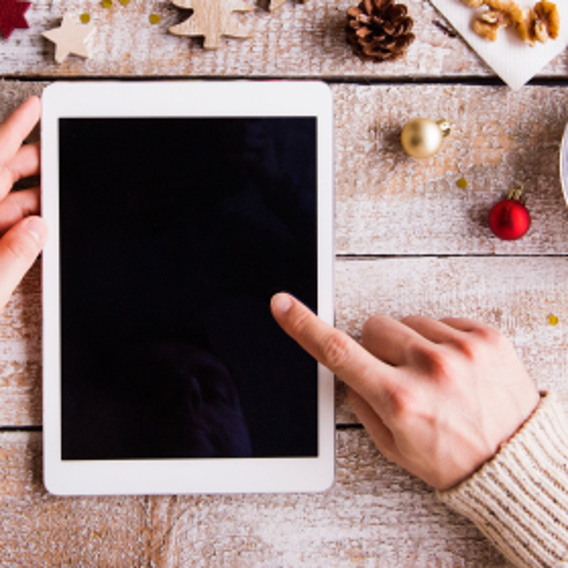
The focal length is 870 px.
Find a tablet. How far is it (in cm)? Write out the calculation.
Position in the image: (184, 286)
Opposite edges: (180, 493), (192, 82)
Span in the image = √((192 - 180)² + (493 - 82)²) = 411 px
Actual span ≈ 23.6 cm
Depth = focal length · actual span / span in the image = 870 · 23.6 / 411 = 50.0 cm
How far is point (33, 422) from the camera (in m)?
0.513
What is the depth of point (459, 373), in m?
0.466
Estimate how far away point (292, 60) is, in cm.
51.4
